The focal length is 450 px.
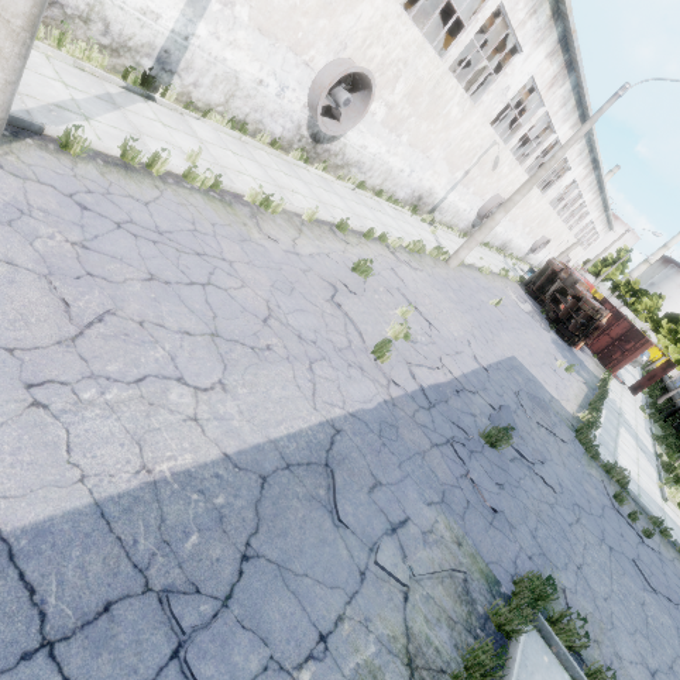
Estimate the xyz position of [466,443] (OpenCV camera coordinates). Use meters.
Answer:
(2.33, 1.89, 8.34)

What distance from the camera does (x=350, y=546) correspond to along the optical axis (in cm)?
490

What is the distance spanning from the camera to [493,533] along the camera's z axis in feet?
22.6

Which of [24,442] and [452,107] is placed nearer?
[24,442]

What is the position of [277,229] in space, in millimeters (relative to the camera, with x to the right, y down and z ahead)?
(-1347, -2413, 9696)

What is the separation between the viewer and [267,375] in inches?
236

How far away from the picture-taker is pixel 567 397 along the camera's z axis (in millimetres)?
16620

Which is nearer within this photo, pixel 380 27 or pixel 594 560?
pixel 594 560

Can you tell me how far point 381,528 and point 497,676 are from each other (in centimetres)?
175

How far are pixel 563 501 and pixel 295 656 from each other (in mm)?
7715

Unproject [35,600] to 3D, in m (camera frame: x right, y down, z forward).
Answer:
(-1.90, 1.62, 2.93)

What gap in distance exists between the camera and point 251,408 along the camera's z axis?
5373 millimetres

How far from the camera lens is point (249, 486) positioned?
458cm

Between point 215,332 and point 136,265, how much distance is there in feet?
4.28

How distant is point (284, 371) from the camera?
20.6 ft

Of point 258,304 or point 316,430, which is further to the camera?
point 258,304

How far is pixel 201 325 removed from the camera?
5.82 meters

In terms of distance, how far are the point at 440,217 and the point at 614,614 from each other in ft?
71.7

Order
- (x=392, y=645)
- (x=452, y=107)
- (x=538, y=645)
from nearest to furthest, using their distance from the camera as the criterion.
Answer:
(x=392, y=645), (x=538, y=645), (x=452, y=107)

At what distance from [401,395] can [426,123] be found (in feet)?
46.6

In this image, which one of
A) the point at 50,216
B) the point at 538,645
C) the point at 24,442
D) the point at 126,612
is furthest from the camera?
the point at 538,645

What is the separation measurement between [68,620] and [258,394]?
9.73 feet

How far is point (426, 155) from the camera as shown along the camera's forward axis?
65.3 feet
